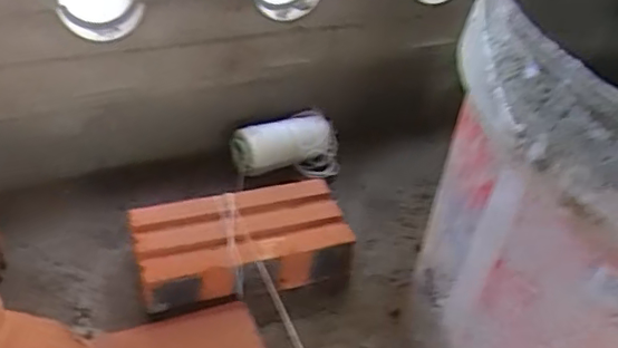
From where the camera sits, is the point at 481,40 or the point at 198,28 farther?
the point at 198,28

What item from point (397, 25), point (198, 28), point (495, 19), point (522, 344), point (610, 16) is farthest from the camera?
point (397, 25)

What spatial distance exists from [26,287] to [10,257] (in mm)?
40

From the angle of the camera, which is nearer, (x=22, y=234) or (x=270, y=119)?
(x=22, y=234)

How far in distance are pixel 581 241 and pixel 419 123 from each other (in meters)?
0.479

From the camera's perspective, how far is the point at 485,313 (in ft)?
1.470

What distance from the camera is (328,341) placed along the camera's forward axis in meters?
0.594

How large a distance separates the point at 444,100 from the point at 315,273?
1.023ft

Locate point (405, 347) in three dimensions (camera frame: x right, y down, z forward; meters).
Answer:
(0.090, 0.161, 0.598)

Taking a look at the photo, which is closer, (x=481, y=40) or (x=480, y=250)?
(x=481, y=40)

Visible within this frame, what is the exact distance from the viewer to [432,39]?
790 millimetres

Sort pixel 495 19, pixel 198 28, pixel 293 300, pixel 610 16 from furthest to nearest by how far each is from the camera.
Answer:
pixel 198 28 → pixel 293 300 → pixel 610 16 → pixel 495 19

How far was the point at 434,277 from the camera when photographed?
0.504 m

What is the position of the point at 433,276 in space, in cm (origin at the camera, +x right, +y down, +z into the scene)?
(9.8, 8.0, 50.6)

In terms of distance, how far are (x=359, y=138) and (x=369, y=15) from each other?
0.568 feet

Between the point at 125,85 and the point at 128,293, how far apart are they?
8.47 inches

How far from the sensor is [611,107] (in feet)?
1.009

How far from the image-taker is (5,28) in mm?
603

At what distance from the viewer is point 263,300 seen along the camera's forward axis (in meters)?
0.601

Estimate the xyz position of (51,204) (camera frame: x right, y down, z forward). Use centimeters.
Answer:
(-27.3, 3.3, 68.4)

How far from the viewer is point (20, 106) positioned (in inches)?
25.32

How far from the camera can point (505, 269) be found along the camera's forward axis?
41.3 cm

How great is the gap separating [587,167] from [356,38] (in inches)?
18.68
